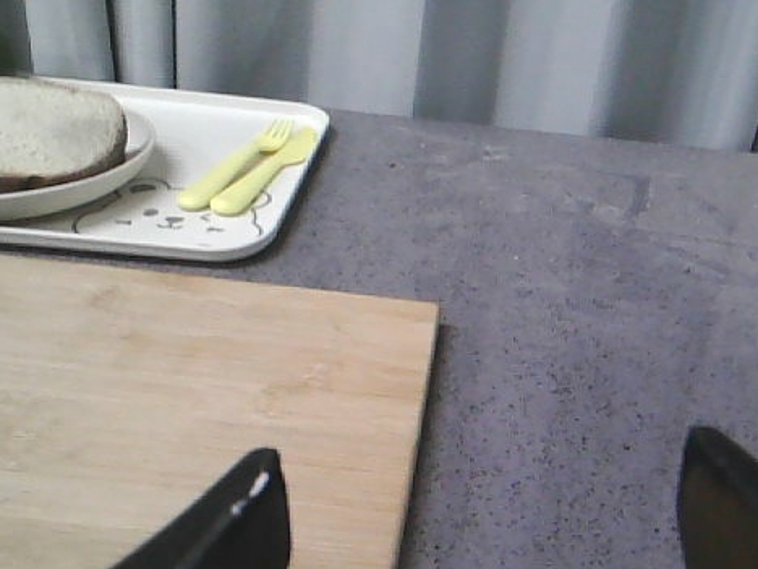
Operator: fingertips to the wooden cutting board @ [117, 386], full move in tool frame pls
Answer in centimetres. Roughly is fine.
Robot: 17 cm to the left, 10 cm down, 22 cm forward
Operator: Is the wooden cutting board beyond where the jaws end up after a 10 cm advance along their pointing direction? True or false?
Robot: true
